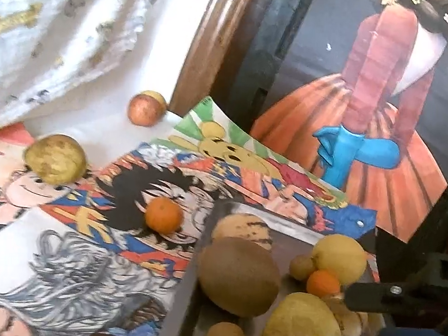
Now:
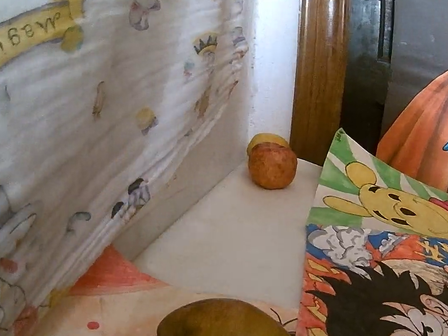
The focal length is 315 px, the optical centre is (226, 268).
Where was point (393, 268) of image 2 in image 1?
[183, 172]
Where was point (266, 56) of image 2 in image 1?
[170, 37]
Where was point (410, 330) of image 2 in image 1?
[166, 192]
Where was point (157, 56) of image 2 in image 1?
[73, 31]
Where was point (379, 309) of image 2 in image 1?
[154, 180]
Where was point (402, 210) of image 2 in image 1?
[230, 156]
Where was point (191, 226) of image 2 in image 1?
[71, 130]
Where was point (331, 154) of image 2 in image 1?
[193, 111]
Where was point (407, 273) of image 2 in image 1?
[192, 176]
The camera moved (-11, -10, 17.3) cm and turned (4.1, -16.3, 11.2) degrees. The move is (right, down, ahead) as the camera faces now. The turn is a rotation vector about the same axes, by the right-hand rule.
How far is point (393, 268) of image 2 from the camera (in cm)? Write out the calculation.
In image 1: (183, 172)
Lens distortion: too large to triangulate
Depth ~ 25.4 cm
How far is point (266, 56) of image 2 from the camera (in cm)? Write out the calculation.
In image 1: (170, 37)
Lens distortion: too large to triangulate
Depth ~ 39.9 cm
